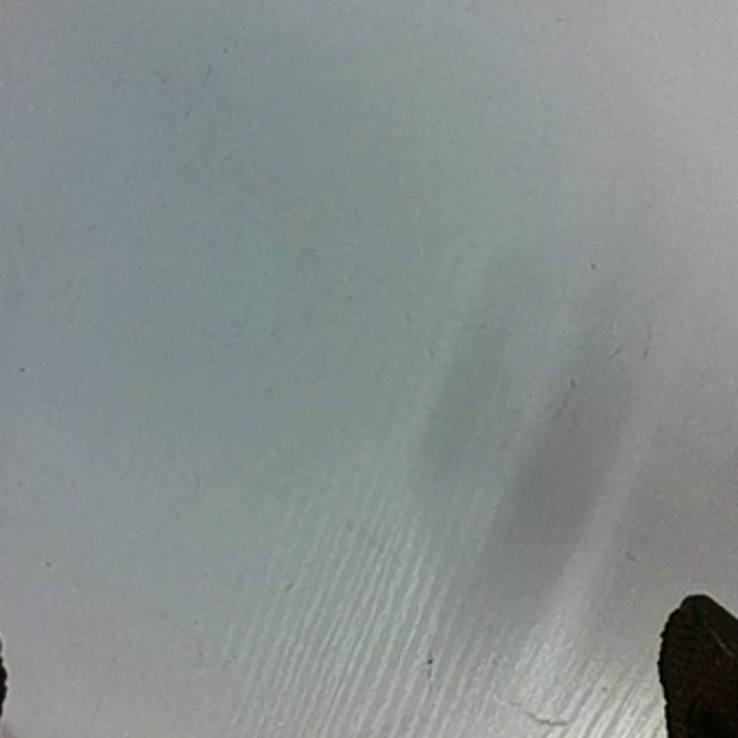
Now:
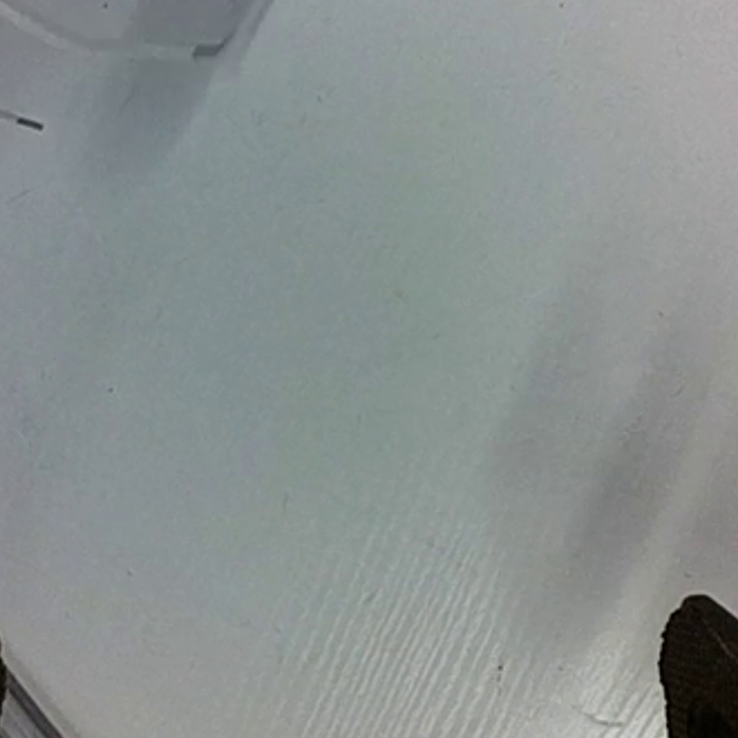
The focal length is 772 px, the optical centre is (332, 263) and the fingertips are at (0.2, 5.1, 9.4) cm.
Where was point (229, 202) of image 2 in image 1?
[134, 165]
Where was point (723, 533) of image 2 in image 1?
[670, 510]
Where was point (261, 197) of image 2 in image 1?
[166, 158]
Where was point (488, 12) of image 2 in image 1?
out of view
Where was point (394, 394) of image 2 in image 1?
[309, 365]
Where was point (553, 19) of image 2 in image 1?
out of view
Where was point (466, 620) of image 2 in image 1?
[391, 610]
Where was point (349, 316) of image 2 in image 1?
[261, 281]
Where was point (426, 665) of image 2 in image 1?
[351, 659]
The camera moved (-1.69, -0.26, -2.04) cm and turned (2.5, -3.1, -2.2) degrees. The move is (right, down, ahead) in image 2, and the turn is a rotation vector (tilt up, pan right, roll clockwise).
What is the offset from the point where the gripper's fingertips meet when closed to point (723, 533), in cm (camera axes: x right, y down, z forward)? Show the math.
Same point in image 1: (670, 510)
Lens distortion: too large to triangulate
Depth ≈ 17.4 cm
Right of the camera ≈ 10.1 cm
Down from the camera ≈ 7.0 cm
From the fingertips = (right, down, depth) − fingertips = (10.1, 7.0, 17.4) − (0.2, 5.1, 9.4) = (9.9, 1.9, 8.0) cm
Between the fingers? no
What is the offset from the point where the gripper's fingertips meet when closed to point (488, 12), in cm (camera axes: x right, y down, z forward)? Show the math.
Same point in image 1: out of view, so can't triangulate
Depth ≈ 26.5 cm
Right of the camera ≈ 5.6 cm
Down from the camera ≈ -9.1 cm
From the fingertips = (right, down, depth) − fingertips = (5.6, -9.1, 26.5) − (0.2, 5.1, 9.4) = (5.4, -14.2, 17.1) cm
Between the fingers? no
